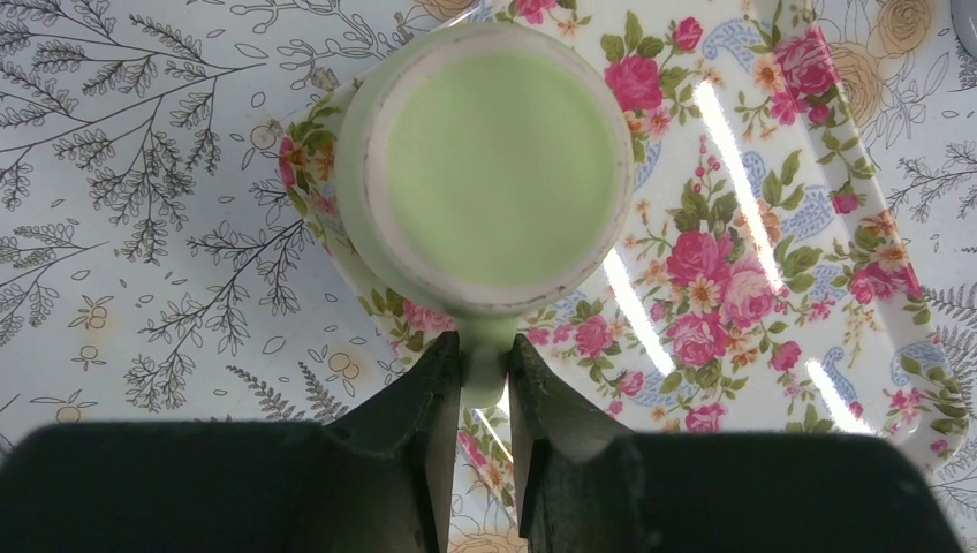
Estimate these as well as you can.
Assuming the axes x right, y up, z backward, what is the location of the mug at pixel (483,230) in inches relative to the camera?
(-0.1, 0.4, -4.0)
Determine the vector, in inches, from the camera's origin to the handle, with components along x right, y up, z backward.
(-0.1, -0.6, -5.1)
